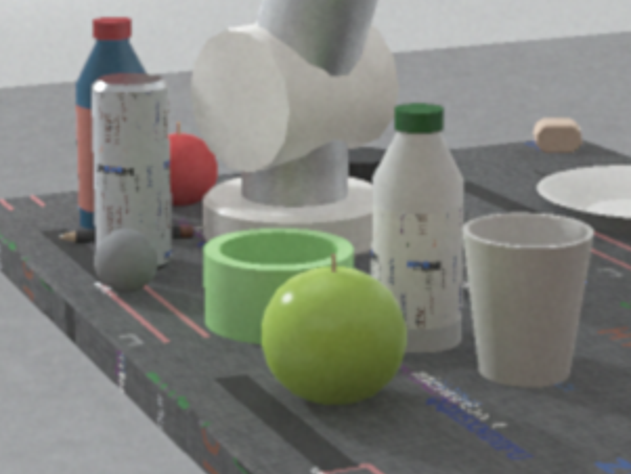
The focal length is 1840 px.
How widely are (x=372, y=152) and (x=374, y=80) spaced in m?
0.206

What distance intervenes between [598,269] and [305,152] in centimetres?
21.8

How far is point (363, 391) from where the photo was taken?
1024mm

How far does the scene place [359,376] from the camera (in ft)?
3.331

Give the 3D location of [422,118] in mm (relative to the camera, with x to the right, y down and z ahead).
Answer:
(63, -71, 1105)

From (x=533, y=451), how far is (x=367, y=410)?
4.01 inches

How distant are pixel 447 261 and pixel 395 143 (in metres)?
0.077

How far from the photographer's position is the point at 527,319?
1061 mm

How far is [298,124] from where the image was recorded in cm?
128.1

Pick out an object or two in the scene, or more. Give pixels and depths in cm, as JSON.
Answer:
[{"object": "ball", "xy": [126, 261], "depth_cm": 122.0}, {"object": "can", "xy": [133, 158], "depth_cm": 126.0}, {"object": "bottle", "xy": [420, 227], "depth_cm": 111.1}]

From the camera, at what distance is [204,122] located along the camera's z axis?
1.333 metres

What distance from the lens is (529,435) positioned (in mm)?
1008

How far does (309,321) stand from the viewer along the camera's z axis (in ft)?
3.316

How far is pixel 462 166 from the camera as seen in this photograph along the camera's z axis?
5.217ft

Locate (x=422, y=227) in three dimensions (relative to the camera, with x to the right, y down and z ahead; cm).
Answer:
(6.3, -0.6, 111.1)
